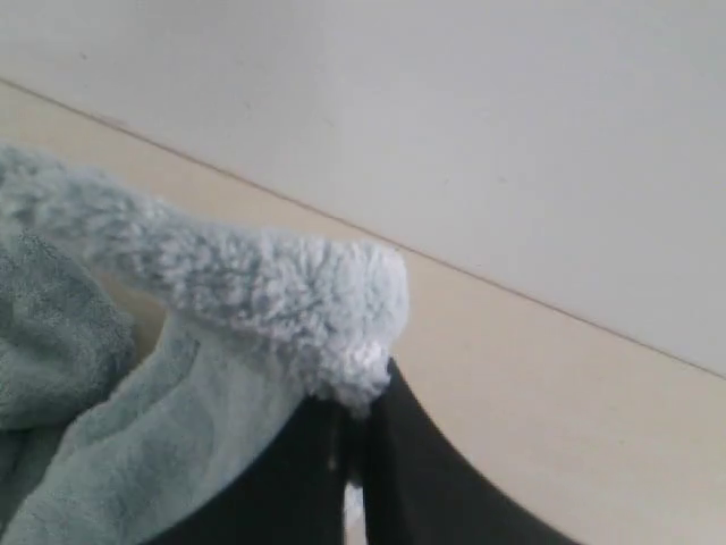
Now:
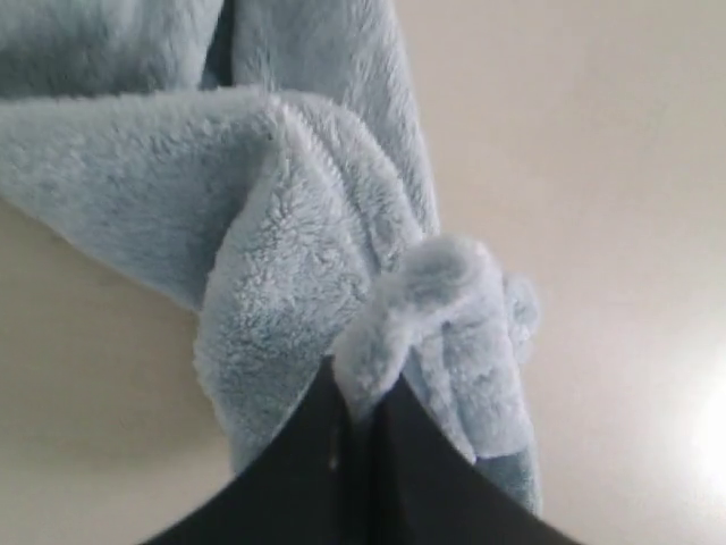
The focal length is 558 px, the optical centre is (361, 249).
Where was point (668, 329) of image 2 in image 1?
out of view
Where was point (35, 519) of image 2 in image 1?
out of view
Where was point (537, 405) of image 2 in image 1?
out of view
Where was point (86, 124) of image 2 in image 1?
out of view
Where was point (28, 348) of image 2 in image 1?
out of view
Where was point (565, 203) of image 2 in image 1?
out of view
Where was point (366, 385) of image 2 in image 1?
moved
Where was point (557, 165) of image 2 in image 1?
out of view
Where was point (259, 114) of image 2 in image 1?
out of view
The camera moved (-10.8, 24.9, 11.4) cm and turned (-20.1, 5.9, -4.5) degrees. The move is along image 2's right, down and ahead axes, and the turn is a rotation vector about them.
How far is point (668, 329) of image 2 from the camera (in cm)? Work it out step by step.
Match in image 1: out of view, so can't triangulate
Depth by eye ≈ 33.7 cm
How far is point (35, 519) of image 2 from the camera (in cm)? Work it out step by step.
Match in image 1: out of view, so can't triangulate
Depth by eye ≈ 20.4 cm
